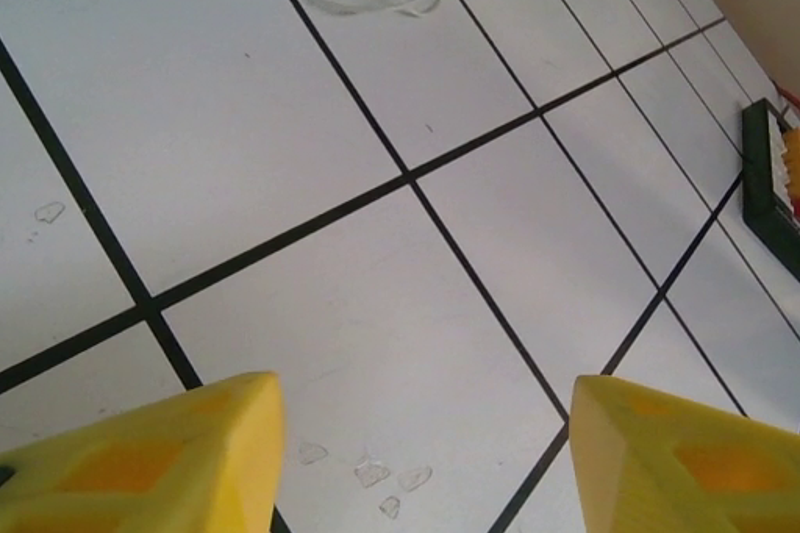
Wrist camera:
**Relative to my fingertips, how far to the side is the small connector board at (799,243)? Answer in cm.**
right 23.0

**How far should the end effector advance along its axis to be level with the small connector board at (799,243)? Answer in cm. Leave out the unit.**
24.9

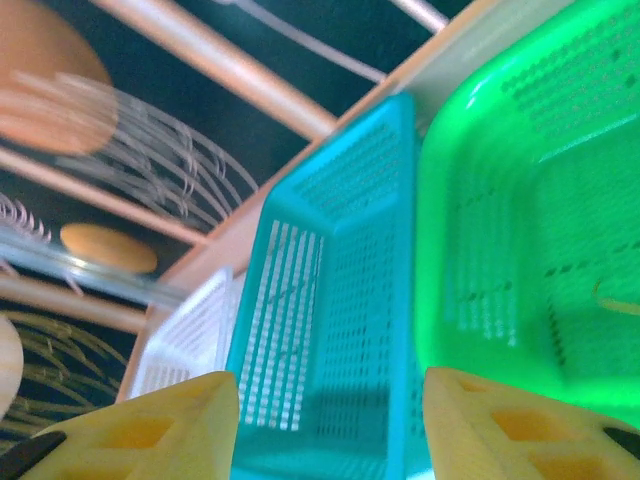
**Relative to my fingertips, how far to the side is the green basket at (527,227)? Answer in cm.**
right 16.6

**How far should the end effector advance along its axis to be level with the green basket at (527,227)? Answer in cm. Leave out the unit.**
22.5

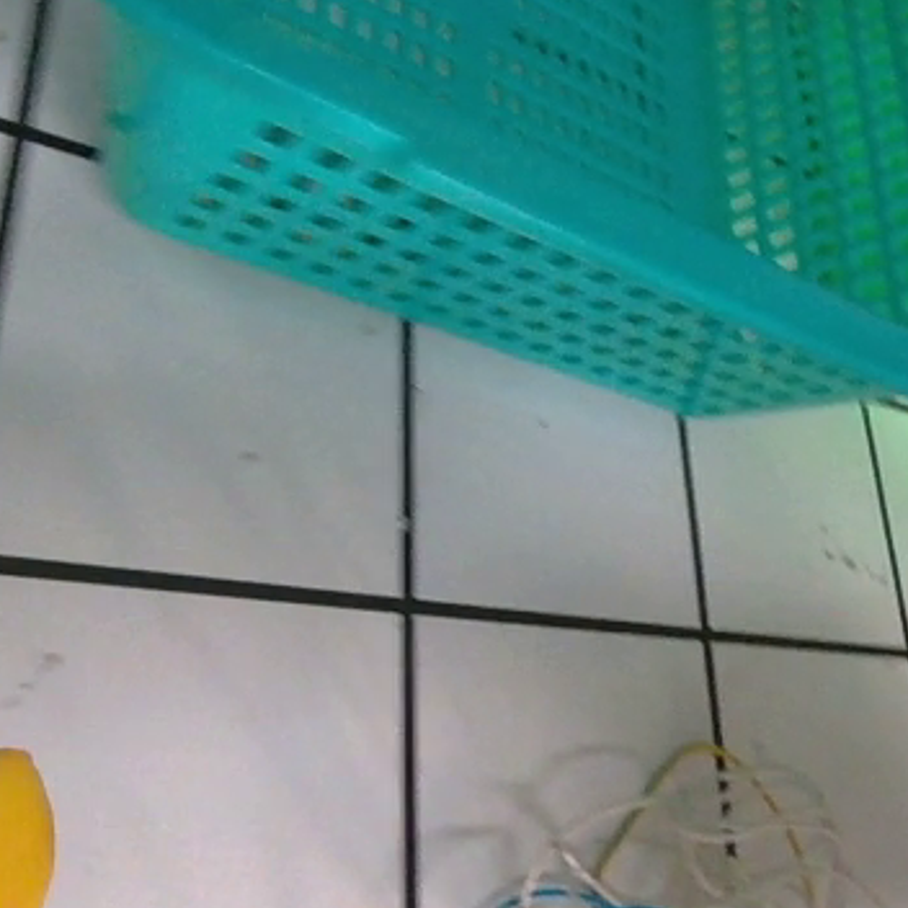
**Relative to my fingertips, how far to the side is the teal basket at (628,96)? Answer in cm.**
right 3.0

**How far should the end effector advance along its axis to be level with the teal basket? Answer in cm. Leave out the unit.**
31.0

